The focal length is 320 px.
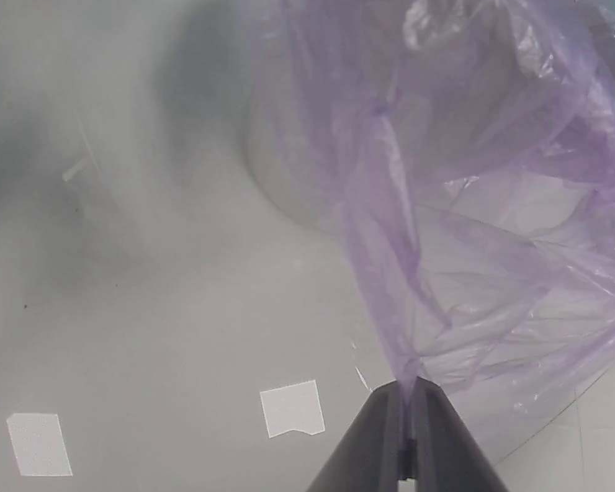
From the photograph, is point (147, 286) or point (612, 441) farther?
point (612, 441)

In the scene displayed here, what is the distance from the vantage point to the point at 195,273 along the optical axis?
245mm

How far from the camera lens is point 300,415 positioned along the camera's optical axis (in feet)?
0.79

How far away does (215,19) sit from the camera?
0.965ft

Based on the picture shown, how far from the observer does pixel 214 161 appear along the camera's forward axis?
0.882ft

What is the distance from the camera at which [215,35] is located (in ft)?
0.95

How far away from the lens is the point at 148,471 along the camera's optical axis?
0.20m

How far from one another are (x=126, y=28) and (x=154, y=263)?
22.4 centimetres

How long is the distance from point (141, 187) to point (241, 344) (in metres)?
0.14

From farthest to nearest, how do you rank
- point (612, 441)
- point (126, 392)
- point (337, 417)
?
point (612, 441), point (337, 417), point (126, 392)

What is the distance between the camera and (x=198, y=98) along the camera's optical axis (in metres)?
0.27

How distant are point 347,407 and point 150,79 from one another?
32.4 centimetres

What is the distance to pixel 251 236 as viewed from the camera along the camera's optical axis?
266 mm

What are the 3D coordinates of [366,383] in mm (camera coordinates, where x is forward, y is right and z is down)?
(260, 45, 117)

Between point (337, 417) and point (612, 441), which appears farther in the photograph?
point (612, 441)

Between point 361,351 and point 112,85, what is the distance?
312 millimetres

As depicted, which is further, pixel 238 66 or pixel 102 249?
pixel 238 66

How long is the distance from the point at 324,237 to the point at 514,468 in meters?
0.34

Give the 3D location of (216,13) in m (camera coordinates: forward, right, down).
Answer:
(0.296, -0.109, -0.238)

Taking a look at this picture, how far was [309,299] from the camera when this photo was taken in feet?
0.88

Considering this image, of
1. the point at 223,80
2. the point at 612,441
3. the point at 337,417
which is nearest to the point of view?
the point at 337,417

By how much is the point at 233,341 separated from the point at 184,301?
45 millimetres

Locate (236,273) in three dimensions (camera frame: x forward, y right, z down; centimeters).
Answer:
(25.5, -5.5, 2.1)
